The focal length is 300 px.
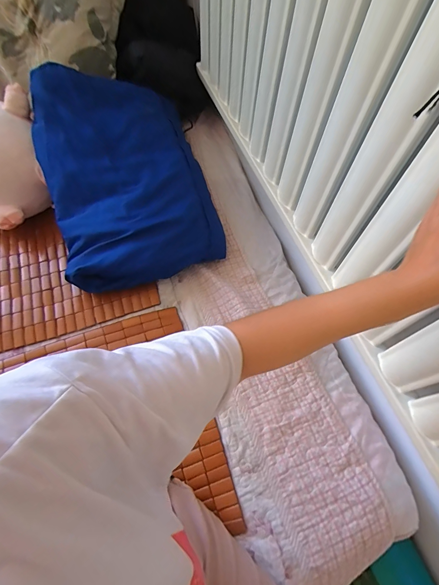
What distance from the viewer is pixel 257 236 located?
2.799 ft

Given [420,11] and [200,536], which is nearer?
[420,11]

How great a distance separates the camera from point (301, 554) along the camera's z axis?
1.686 ft

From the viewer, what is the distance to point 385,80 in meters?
0.37

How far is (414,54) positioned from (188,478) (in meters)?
0.72

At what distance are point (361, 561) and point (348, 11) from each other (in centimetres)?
86.5

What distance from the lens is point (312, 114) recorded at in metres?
0.51

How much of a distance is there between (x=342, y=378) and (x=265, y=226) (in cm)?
46.6

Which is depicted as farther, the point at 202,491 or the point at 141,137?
the point at 141,137

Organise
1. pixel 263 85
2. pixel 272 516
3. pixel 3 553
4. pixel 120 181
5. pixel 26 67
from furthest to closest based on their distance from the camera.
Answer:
pixel 26 67 > pixel 120 181 > pixel 263 85 > pixel 272 516 > pixel 3 553

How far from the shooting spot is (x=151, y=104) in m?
0.80

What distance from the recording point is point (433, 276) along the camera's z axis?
290mm

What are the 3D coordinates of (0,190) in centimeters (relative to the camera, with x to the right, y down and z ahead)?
(-55.9, -26.0, 76.1)

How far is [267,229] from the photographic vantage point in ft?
2.88

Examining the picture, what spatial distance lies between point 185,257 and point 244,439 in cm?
42.3

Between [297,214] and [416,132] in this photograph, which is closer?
[416,132]

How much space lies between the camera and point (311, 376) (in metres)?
0.65

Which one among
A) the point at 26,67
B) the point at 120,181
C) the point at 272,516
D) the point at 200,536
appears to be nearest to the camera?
the point at 200,536

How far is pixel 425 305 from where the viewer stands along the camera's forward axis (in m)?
0.30

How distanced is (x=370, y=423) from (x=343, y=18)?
0.69 meters

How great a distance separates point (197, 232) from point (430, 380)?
533 mm

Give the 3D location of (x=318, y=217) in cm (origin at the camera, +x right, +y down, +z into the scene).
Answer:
(19.5, -14.7, 58.8)

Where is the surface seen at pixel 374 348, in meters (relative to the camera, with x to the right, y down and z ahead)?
(0.277, 0.101, 0.534)
